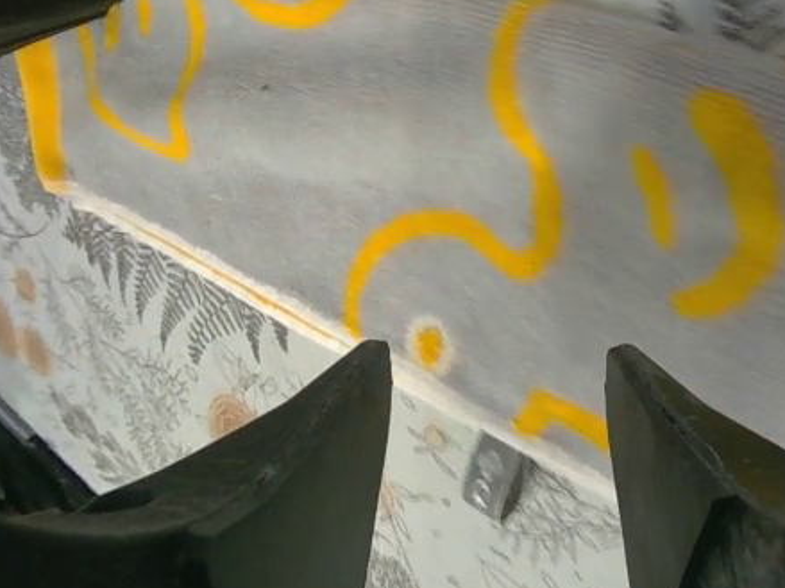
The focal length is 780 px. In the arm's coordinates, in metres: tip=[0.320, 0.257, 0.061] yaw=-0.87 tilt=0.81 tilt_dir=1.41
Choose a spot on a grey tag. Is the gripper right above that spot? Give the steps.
Grey tag: at (496, 470)
Going straight down, the gripper lands at: (613, 289)
Gap right in the image ≈ -0.039 m
Gap up in the image ≈ -0.068 m
Image right, in the arm's axes = (cos(yaw), sin(yaw)) = (cos(-0.87), sin(-0.87)) = (0.645, -0.764)
Image up, in the arm's axes = (-sin(yaw), cos(yaw)) = (0.764, 0.645)
Move = gap right × image right + gap up × image up = -0.039 × (0.645, -0.764) + (-0.068) × (0.764, 0.645) = (-0.077, -0.014) m
Target = tip + move = (0.320, 0.257) + (-0.077, -0.014) = (0.243, 0.243) m
Length of the move = √((-0.077)² + (-0.014)²) = 0.078 m
Lined up (within 0.02 m)? 0.078 ≥ 0.02, so no
